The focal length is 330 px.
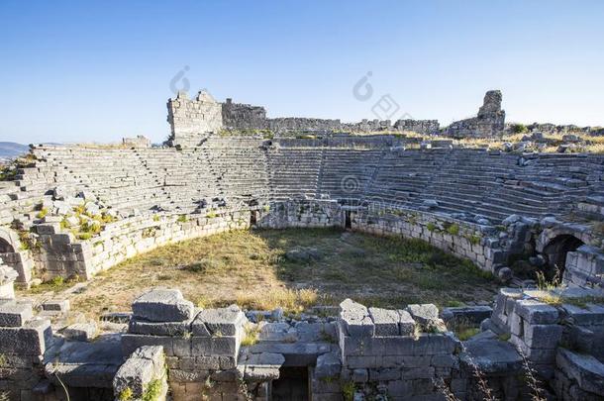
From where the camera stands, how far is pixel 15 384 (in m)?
4.64

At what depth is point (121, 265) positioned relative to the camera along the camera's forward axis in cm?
1017

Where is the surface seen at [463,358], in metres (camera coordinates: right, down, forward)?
(2.23, 2.18, 4.49)

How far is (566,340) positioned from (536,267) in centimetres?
484

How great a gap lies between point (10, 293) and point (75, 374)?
345 centimetres

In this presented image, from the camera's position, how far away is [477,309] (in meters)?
6.70

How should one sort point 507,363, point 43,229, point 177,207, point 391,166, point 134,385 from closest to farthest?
point 134,385 → point 507,363 → point 43,229 → point 177,207 → point 391,166

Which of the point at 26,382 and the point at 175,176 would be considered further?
the point at 175,176

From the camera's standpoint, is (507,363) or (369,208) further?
(369,208)

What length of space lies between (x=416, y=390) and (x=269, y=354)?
2062mm

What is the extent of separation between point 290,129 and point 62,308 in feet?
65.1

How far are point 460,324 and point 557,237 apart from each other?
4.57 metres

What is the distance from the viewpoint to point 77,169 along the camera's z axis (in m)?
12.9

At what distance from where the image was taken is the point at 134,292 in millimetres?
8328

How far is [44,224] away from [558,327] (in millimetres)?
11501

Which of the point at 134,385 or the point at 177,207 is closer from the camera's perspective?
the point at 134,385

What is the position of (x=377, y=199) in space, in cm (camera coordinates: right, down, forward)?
(341, -4, 1464)

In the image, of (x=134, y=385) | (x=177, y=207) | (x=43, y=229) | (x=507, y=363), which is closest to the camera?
(x=134, y=385)

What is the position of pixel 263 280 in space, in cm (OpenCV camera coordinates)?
(-106, 224, 909)

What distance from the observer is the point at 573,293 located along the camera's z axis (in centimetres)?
516

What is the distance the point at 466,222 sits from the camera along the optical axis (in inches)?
407

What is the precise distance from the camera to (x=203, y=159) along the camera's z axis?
17.5 meters

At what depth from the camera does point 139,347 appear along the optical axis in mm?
4375
